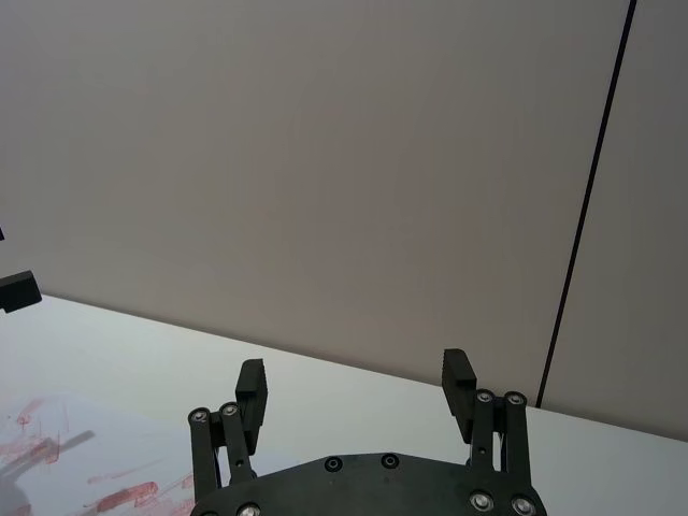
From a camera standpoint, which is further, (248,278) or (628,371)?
(248,278)

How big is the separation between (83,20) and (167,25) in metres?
0.107

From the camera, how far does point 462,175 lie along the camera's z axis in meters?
0.411

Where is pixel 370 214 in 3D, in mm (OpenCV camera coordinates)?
(25, -46, 444)

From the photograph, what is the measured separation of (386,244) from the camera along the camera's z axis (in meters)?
0.448

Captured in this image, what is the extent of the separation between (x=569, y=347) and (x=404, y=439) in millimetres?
194

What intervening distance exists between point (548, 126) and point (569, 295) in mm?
164

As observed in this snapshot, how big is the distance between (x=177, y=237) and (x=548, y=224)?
1.368ft

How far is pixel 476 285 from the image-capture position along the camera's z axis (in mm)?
435

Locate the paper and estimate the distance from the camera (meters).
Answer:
(65, 473), 0.340 meters

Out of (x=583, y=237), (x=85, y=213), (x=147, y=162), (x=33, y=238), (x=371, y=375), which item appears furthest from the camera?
(x=33, y=238)

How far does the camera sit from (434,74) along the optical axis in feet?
1.287

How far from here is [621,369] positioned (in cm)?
41.9

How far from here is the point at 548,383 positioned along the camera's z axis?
445 millimetres

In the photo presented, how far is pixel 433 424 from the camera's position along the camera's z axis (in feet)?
1.319

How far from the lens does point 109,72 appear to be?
0.484 meters

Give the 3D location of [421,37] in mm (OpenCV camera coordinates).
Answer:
(69, -201, 381)

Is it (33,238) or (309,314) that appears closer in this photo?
(309,314)
